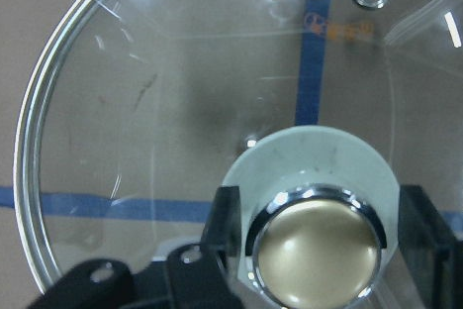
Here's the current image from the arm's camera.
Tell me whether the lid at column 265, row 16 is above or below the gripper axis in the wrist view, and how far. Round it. Up 7 cm
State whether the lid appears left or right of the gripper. Left
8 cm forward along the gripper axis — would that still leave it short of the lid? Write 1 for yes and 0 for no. 0
